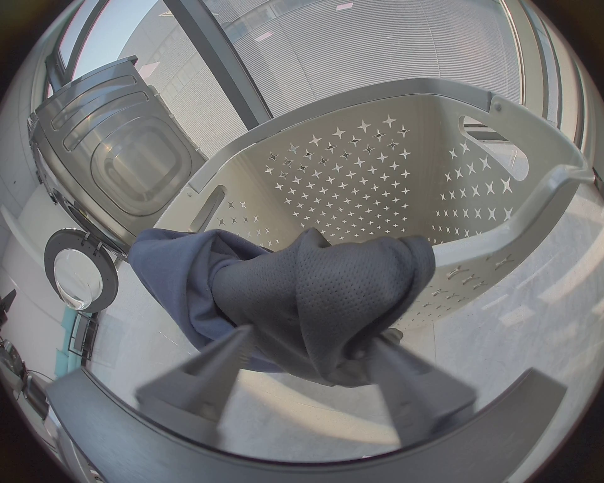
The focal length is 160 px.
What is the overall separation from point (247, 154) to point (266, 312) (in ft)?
0.912

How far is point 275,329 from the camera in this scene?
0.083m

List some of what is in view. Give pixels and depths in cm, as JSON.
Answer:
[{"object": "basket", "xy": [377, 163], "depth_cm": 25.2}, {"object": "black garment", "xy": [334, 290], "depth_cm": 5.8}]

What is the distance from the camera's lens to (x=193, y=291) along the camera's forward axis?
0.085 m

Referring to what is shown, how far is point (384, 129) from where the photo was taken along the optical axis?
0.205 m

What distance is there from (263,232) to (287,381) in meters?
0.341

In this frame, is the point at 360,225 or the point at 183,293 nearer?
the point at 183,293

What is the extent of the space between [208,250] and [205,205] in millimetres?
163

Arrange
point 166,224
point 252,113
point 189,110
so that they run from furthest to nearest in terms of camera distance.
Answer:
1. point 189,110
2. point 252,113
3. point 166,224

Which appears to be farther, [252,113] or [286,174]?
[252,113]

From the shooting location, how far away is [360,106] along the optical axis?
0.189m

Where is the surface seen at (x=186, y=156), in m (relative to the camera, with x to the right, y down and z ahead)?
(-0.381, -0.280, 0.430)

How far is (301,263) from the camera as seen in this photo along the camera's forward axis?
6.7cm

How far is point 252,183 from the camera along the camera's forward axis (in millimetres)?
296

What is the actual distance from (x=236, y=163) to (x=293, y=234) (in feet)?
0.692

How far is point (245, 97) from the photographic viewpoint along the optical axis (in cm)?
51.6

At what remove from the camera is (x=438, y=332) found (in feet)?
0.781

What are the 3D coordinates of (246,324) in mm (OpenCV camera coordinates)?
(-33, 50, 89)
